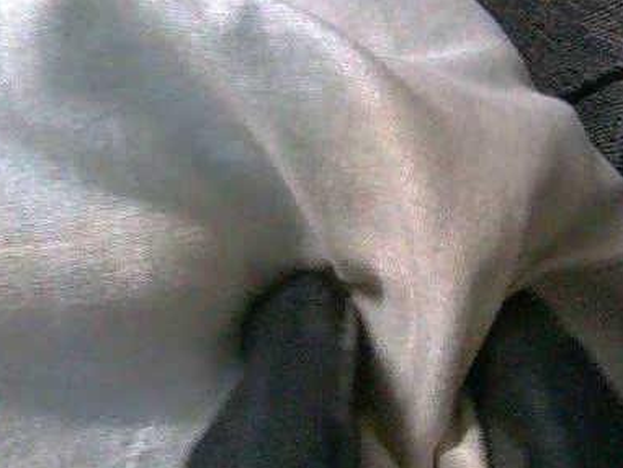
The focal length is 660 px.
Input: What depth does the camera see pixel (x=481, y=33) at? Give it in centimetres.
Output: About 12.6 centimetres
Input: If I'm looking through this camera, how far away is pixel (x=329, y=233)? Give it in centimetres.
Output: About 8.3 centimetres
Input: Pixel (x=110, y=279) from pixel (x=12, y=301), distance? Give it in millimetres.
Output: About 11 millimetres
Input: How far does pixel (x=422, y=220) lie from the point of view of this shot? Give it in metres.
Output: About 0.075 metres
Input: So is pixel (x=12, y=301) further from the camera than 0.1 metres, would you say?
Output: Nope
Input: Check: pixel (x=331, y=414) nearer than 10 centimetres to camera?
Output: Yep
